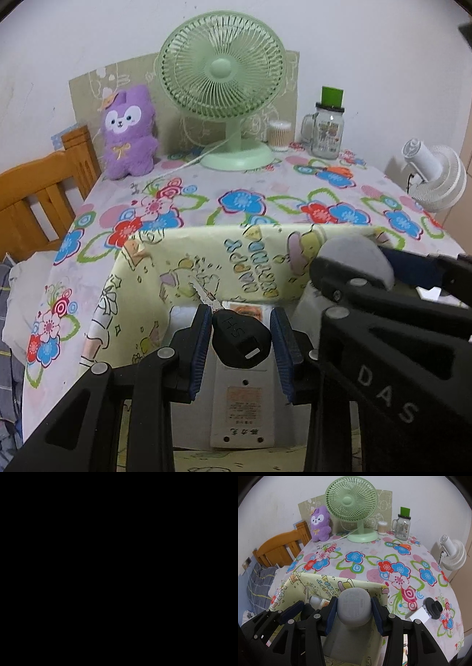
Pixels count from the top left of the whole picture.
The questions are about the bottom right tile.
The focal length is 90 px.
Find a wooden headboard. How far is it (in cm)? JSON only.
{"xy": [280, 549], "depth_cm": 57.9}
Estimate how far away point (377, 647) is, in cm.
7.8
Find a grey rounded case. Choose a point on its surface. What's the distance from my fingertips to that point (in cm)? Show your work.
Where the fingertips would meet: pixel (355, 600), depth ~ 12.9 cm
Grey rounded case: pixel (354, 607), depth ~ 10.1 cm
Ahead = object depth - fingertip depth = 10.1 - 12.9 = -2.8 cm
Right of the fingertips ~ -0.1 cm
Down from the fingertips ~ 0.1 cm
Distance = sqrt(ahead**2 + right**2 + down**2) = sqrt((-2.8)**2 + (-0.1)**2 + 0.1**2) = 2.8 cm
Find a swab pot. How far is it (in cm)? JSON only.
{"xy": [382, 528], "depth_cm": 44.0}
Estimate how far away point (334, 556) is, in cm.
36.2
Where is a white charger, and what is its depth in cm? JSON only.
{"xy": [419, 614], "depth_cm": 14.8}
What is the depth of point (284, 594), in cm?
14.2
